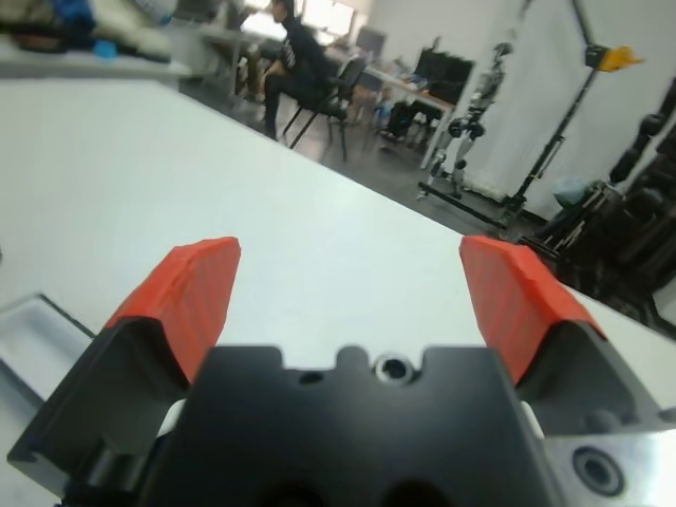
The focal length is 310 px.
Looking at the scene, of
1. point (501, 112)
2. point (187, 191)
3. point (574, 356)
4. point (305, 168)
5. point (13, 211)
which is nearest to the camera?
point (574, 356)

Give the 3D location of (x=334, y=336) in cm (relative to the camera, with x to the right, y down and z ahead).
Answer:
(-1.4, 6.3, 31.1)

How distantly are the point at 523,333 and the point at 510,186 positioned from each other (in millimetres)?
3665

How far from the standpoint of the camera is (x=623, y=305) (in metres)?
2.130

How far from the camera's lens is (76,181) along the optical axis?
0.388 metres

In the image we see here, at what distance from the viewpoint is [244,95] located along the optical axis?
12.517 ft

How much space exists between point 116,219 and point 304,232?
0.725 ft

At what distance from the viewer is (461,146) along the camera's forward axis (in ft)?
10.346

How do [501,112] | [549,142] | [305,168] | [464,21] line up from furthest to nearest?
[464,21], [501,112], [549,142], [305,168]

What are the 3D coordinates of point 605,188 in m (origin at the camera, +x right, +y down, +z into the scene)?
(2.023, -0.663, 2.451)

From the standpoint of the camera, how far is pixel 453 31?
11.670 ft

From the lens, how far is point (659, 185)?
143.1 centimetres

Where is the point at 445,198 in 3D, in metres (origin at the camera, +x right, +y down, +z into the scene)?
(0.912, -0.704, 2.963)

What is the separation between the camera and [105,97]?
25.14 inches

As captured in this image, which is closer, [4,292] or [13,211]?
[4,292]

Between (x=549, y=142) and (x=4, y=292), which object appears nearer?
(x=4, y=292)

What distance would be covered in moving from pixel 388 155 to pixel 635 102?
2325mm

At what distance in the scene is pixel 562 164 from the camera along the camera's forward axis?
2.958 metres

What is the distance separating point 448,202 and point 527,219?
0.918 metres

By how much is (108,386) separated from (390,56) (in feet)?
15.821

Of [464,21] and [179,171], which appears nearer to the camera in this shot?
[179,171]

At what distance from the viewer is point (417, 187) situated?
3.119m

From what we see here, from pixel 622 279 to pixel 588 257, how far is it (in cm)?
97.9
